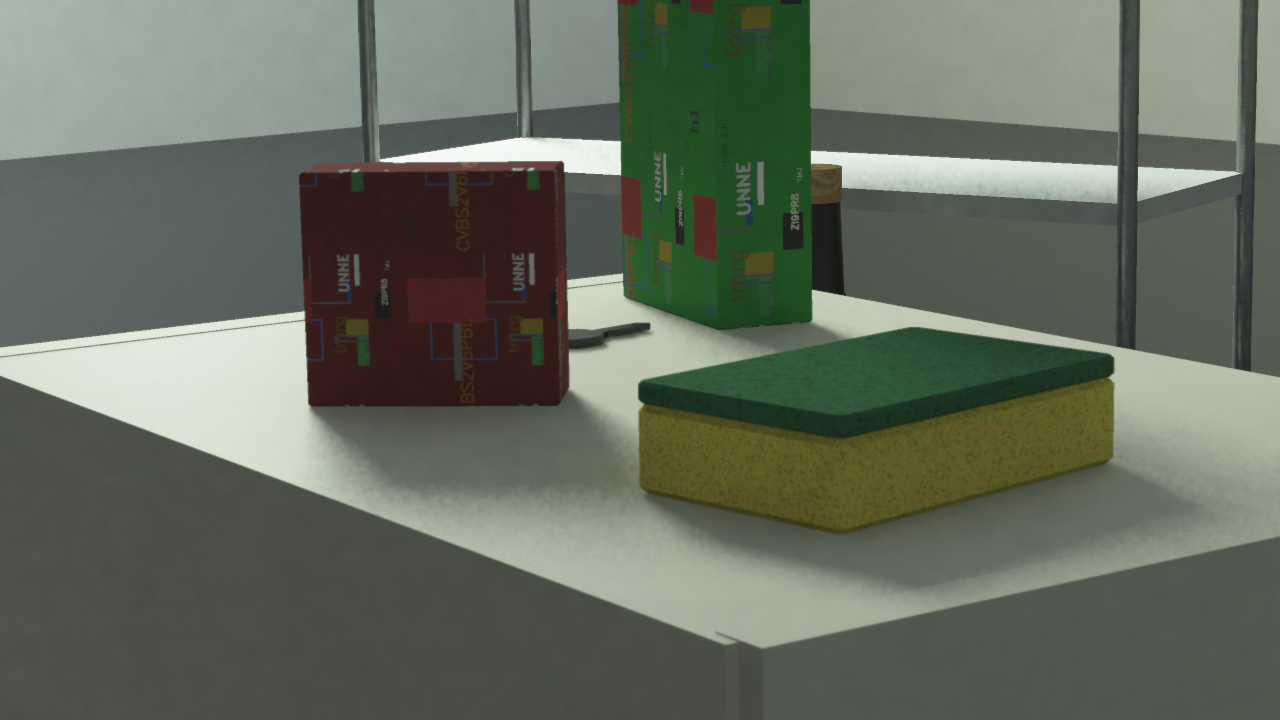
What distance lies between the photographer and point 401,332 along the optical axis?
86.3 cm

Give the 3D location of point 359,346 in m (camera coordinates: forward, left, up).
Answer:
(0.865, 0.087, 0.004)

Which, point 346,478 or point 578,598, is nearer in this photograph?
point 578,598

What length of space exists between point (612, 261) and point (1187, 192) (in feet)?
5.831

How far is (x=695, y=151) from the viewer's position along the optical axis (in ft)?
3.280

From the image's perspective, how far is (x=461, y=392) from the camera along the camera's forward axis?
0.865 metres

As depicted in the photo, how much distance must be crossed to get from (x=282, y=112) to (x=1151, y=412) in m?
4.040

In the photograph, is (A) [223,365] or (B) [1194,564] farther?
(A) [223,365]

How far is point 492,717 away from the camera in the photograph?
27.01 inches

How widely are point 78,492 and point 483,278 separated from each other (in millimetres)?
151

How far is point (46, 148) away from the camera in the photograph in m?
4.489

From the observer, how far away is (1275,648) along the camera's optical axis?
68.7 centimetres

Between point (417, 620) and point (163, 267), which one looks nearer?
point (417, 620)

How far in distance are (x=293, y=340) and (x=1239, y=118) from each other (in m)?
0.690

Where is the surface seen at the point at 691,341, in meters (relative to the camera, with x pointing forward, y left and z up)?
(0.975, -0.018, 0.006)

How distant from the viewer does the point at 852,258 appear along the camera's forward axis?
3.182m

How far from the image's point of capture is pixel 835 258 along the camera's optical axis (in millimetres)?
1396

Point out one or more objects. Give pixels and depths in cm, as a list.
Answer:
- box [435,283]: 85.9 cm
- key [600,334]: 97.2 cm
